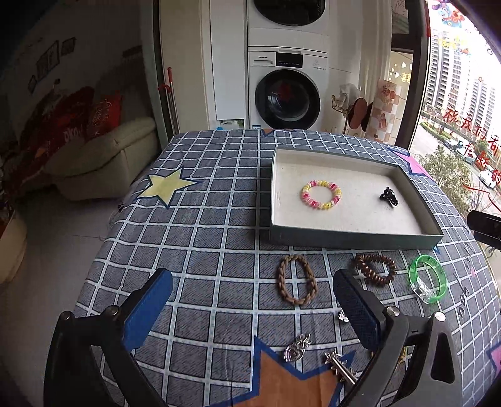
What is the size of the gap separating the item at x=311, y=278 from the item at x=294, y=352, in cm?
3
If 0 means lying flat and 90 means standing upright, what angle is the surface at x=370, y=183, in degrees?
1
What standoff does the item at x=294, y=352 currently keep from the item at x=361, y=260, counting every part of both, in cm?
9
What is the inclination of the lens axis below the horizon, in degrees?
42
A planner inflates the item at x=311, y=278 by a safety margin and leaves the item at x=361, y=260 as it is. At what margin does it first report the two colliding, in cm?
6
